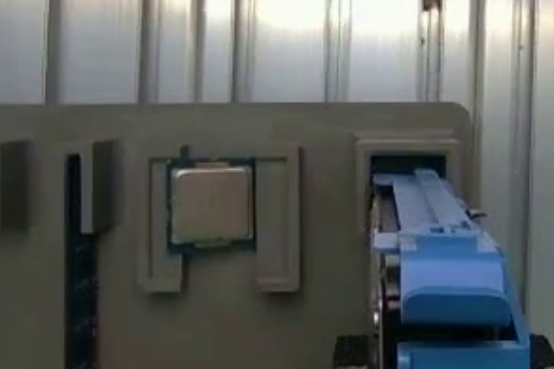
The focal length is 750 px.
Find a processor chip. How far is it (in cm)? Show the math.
Location: (210, 205)
Opposite edges: (211, 163), (211, 246)
Apparent size = 246 - 163 = 83 px
Real size ≈ 3.4 cm
Distance from the camera = focal length × real size / apparent size = 750 × 3.4 / 83 = 30.7 cm
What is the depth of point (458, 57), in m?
0.324
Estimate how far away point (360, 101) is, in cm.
32.2
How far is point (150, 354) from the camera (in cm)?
30.9
